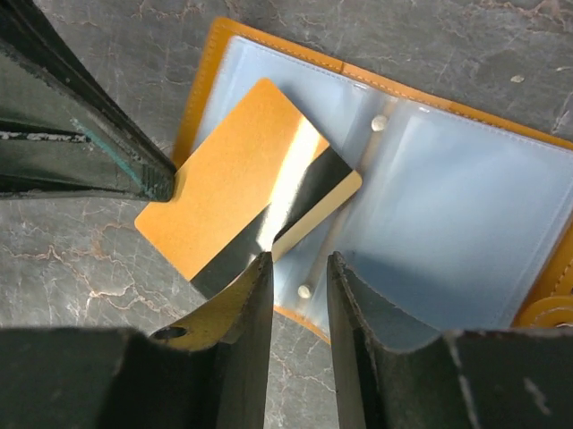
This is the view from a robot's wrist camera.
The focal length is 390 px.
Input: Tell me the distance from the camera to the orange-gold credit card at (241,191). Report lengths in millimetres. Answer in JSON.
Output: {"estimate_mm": 150}
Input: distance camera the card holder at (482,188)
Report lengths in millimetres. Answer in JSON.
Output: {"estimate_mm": 121}
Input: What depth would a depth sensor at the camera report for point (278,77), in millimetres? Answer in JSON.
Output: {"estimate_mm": 158}
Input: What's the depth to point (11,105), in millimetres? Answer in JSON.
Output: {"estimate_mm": 131}
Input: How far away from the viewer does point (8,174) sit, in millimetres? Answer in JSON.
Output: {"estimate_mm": 144}
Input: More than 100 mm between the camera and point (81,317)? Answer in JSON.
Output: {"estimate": true}
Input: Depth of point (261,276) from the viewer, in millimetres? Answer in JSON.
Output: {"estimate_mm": 116}
